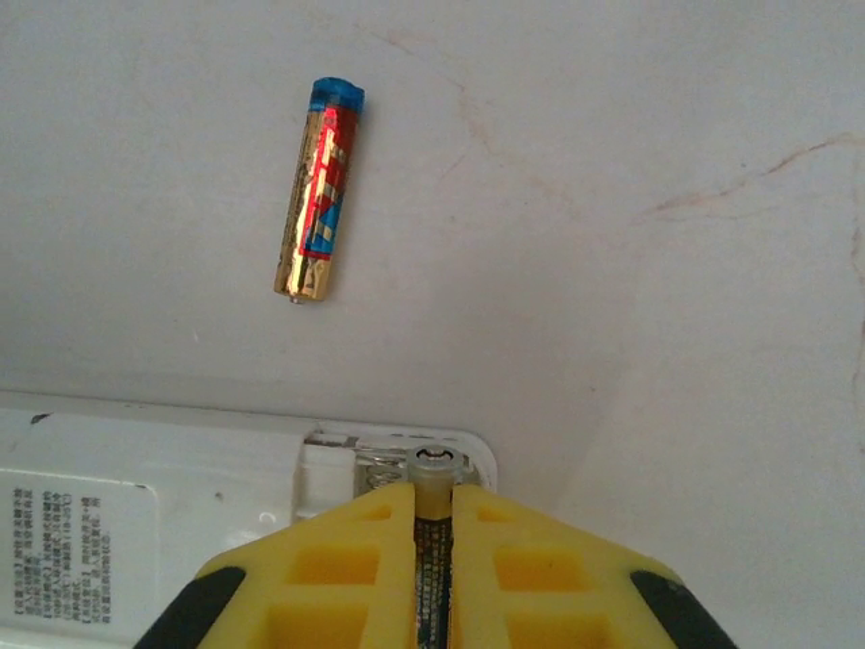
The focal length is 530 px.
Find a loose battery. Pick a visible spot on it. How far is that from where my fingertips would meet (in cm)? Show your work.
Where the fingertips would meet: at (437, 514), depth: about 9.4 cm
Loose battery: at (320, 187), depth: about 9.9 cm
Ahead = object depth - fingertip depth = 9.9 - 9.4 = 0.5 cm
Right of the fingertips: about -2.2 cm
Down from the fingertips: about -5.9 cm
Distance = sqrt(ahead^2 + right^2 + down^2) = sqrt(0.5^2 + (-2.2)^2 + (-5.9)^2) = 6.3 cm
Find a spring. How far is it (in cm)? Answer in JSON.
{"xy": [381, 468], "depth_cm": 9.4}
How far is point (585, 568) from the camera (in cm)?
6.6
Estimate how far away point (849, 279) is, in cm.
9.6
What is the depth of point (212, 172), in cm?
10.9
